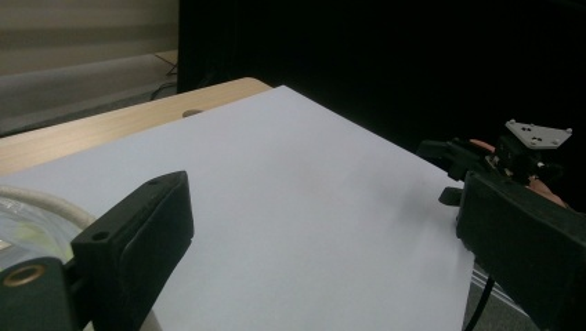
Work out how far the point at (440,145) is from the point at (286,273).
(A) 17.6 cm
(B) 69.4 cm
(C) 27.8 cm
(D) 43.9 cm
(C)
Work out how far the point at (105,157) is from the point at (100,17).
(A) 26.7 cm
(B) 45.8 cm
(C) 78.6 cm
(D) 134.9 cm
(D)
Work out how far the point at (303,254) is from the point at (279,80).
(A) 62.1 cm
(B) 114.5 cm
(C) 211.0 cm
(B)
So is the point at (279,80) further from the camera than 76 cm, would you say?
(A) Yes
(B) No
(A)
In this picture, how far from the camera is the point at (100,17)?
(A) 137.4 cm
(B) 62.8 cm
(A)
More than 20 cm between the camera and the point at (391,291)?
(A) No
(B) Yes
(B)
